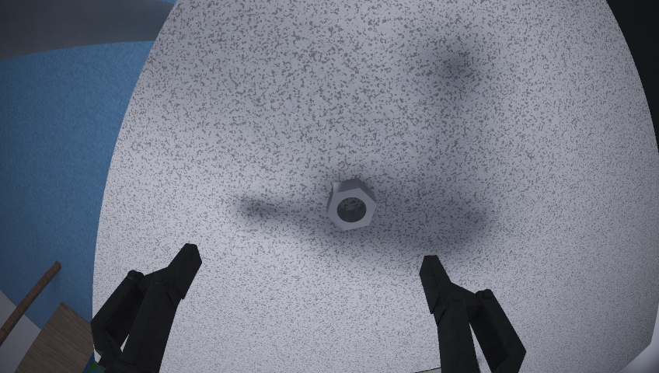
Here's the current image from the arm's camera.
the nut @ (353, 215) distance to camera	6.7 inches
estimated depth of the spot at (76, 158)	37.8 inches
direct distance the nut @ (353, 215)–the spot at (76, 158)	57.3 inches
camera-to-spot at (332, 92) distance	5.6 inches
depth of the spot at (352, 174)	6.5 inches
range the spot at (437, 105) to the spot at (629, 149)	8.2 inches
